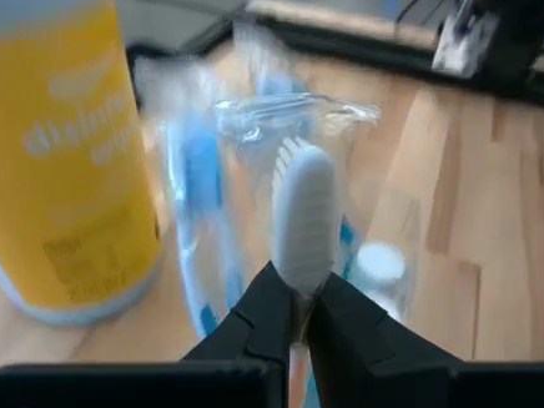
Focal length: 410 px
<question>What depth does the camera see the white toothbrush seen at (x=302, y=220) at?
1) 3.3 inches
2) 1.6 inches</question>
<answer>1)</answer>
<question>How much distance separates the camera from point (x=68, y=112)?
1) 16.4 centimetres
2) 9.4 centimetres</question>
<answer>1)</answer>
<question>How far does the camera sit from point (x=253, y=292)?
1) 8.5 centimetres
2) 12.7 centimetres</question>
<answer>1)</answer>
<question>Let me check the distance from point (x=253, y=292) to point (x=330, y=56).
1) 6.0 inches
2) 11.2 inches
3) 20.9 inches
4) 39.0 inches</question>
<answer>3)</answer>
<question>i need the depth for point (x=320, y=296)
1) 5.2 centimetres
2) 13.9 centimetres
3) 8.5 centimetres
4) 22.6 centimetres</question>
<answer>3)</answer>
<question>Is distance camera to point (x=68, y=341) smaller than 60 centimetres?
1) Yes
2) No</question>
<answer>1)</answer>
